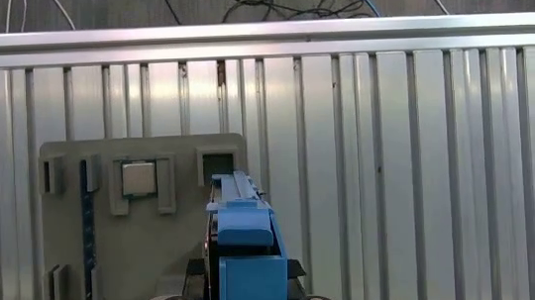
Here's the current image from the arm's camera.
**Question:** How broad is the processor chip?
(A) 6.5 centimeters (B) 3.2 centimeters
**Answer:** B

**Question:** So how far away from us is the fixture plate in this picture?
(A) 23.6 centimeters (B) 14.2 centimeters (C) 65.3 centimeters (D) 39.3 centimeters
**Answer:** D

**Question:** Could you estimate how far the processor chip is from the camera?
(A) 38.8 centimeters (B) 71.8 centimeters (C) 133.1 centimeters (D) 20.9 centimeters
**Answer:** A

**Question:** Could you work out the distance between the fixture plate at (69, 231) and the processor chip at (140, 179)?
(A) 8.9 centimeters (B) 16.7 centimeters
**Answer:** A

